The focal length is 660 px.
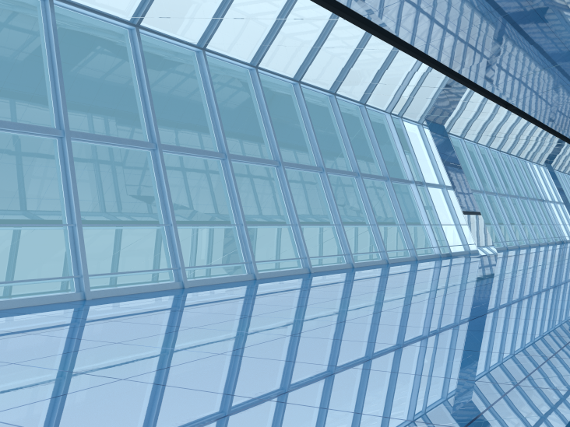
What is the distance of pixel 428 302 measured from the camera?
8.48 metres

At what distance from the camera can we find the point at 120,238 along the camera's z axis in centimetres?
4858

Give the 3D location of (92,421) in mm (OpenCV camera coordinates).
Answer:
(-893, 913, 3422)

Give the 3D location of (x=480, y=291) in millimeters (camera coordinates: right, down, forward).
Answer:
(2664, 981, 9817)

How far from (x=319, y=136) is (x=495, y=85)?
89.8ft

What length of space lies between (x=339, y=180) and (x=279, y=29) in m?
29.4

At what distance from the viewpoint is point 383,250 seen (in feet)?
58.5

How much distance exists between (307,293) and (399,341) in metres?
4.19

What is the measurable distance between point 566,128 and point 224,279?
1312cm

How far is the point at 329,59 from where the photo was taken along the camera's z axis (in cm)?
1236

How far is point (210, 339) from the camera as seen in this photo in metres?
5.80

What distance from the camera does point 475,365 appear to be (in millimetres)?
4642

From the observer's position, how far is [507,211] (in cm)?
5148

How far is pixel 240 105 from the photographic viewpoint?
4409 cm

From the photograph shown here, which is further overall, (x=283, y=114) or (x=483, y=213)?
(x=483, y=213)

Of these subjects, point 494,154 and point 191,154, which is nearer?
point 191,154

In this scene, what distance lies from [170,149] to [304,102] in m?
5.89

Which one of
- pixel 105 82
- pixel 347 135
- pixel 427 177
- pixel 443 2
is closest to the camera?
pixel 443 2

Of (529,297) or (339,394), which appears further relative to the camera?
(529,297)

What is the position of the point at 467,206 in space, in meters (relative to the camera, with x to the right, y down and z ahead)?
(5.79, -0.29, 22.03)

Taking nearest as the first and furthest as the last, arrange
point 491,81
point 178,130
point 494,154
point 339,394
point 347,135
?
point 339,394
point 491,81
point 347,135
point 178,130
point 494,154

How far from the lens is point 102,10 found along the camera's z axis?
10.6 meters

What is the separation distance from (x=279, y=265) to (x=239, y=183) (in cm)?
578
